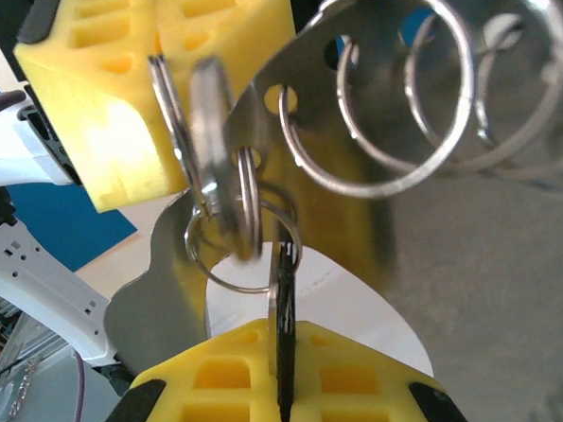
Operator: Which is farther from the spot the photo was taken from, pixel column 5, row 128 or pixel column 315, row 360? Format: JSON
Robot: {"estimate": "pixel column 5, row 128"}
Operator: Which is farther from the spot the photo was taken from, pixel column 54, row 190 or pixel column 10, row 82? Format: JSON
Robot: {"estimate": "pixel column 54, row 190"}
Operator: Which is farther from the spot the photo was taken from, pixel column 39, row 57 or pixel column 381, row 341? Format: JSON
Robot: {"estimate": "pixel column 381, row 341"}
Operator: How far would I have to move to get from pixel column 39, row 57 to pixel column 278, row 395 in a straight line in m? Format: JSON
Robot: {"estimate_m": 0.070}
Operator: Find the depth of pixel column 278, row 395. Use m. Format: JSON
Robot: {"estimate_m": 0.061}
Operator: Taking depth into account, what's the distance between pixel column 381, row 341 and pixel column 5, row 128 in m? Format: JSON
Robot: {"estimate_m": 0.426}
Operator: Estimate the distance that separates pixel column 54, row 190 and pixel column 315, row 360. Use m. Format: JSON
Robot: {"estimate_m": 0.736}
